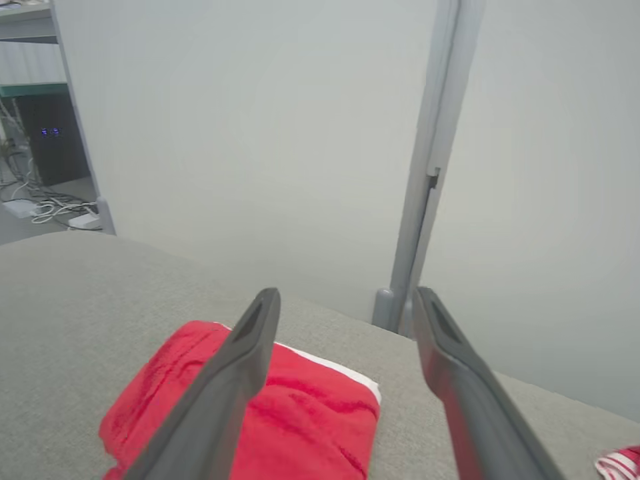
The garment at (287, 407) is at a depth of 20.6 cm.
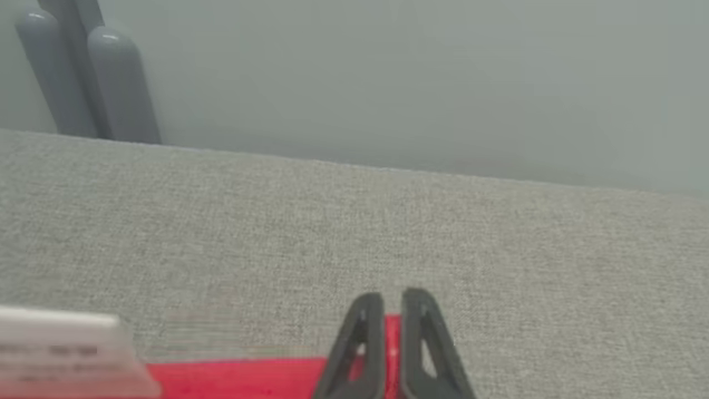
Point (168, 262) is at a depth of 18.0 cm.
